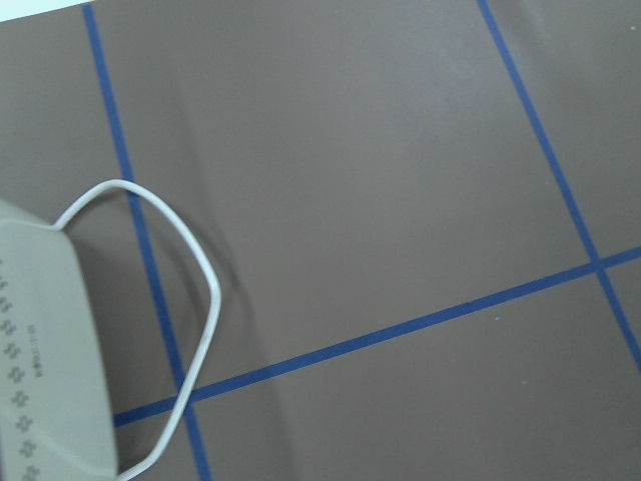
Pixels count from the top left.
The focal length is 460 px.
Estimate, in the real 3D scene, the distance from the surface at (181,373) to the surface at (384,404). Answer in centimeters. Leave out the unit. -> 17.9
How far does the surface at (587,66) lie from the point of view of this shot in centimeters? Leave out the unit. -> 49.4
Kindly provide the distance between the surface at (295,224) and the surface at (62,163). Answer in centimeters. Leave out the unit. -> 22.7
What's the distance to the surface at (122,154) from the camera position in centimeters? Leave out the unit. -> 44.3
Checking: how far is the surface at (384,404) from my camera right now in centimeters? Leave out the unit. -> 41.0
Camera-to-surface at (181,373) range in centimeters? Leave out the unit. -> 40.5
